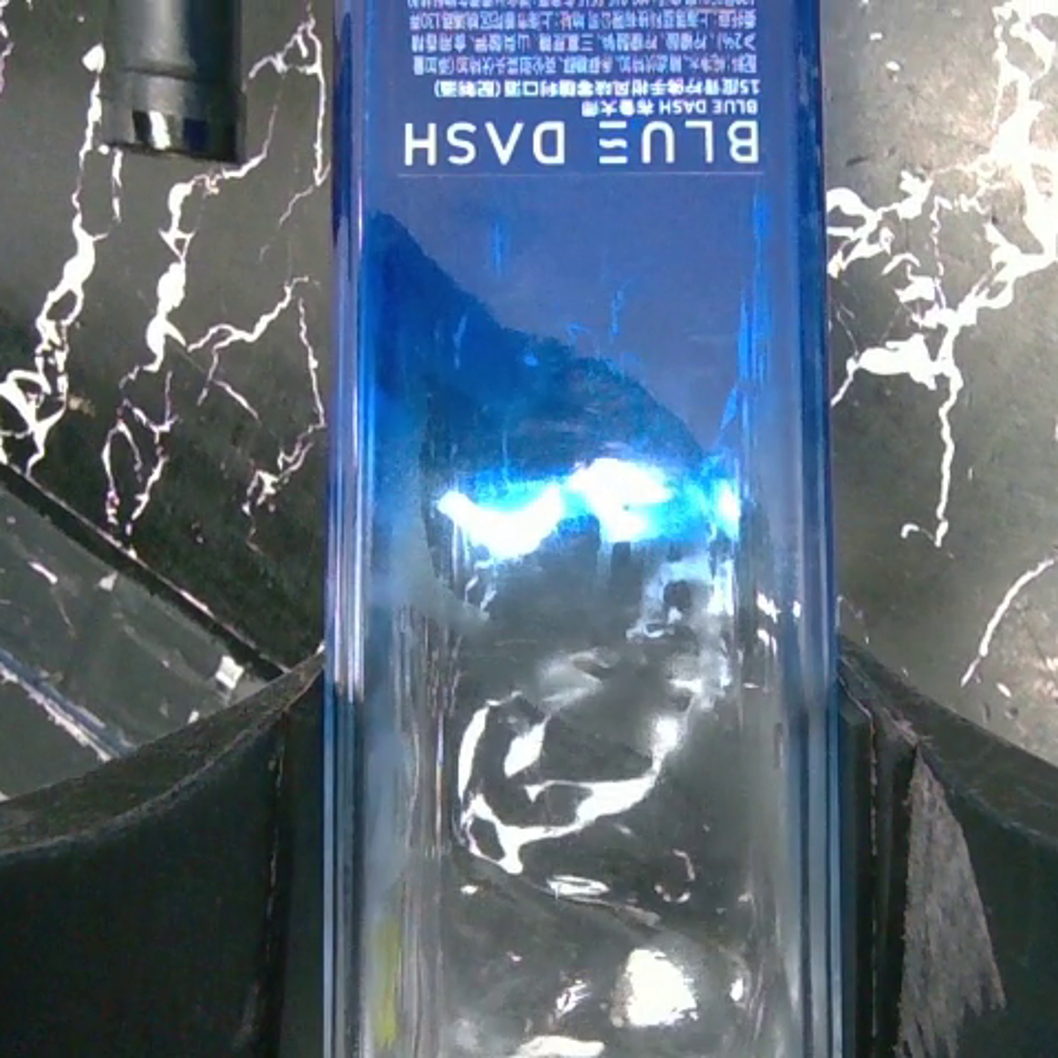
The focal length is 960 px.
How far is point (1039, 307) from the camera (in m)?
0.224
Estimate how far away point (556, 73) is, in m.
0.110
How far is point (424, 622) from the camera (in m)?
0.108
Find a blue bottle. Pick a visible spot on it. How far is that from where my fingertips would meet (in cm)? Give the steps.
Where the fingertips would meet: pixel (598, 652), depth ≈ 14.9 cm
Blue bottle: pixel (587, 605), depth ≈ 10.8 cm
Ahead = object depth - fingertip depth = 10.8 - 14.9 = -4.1 cm
Right of the fingertips ≈ 0.1 cm
Down from the fingertips ≈ -1.0 cm
Distance = √(ahead² + right² + down²) = √((-4.1)² + 0.1² + (-1.0)²) = 4.2 cm
